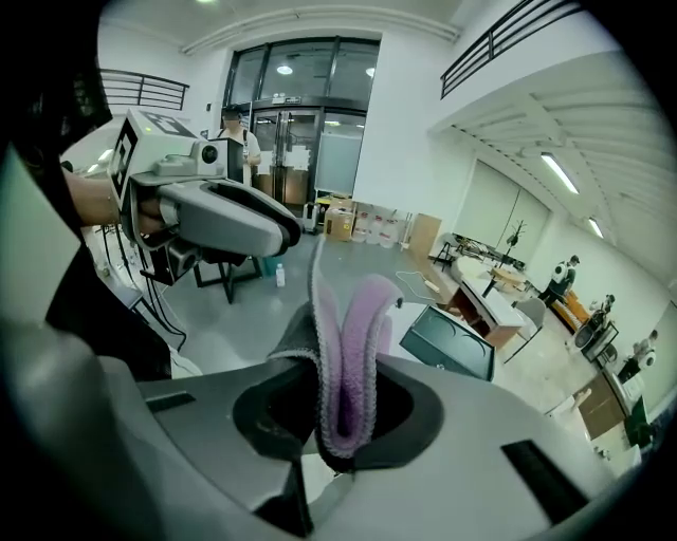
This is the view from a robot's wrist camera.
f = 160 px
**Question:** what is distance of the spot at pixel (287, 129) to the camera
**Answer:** 2.66 m

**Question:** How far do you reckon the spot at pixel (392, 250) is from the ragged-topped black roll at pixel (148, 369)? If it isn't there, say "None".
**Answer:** None

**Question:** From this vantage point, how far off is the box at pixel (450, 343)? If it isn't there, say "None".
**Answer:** 0.35 m

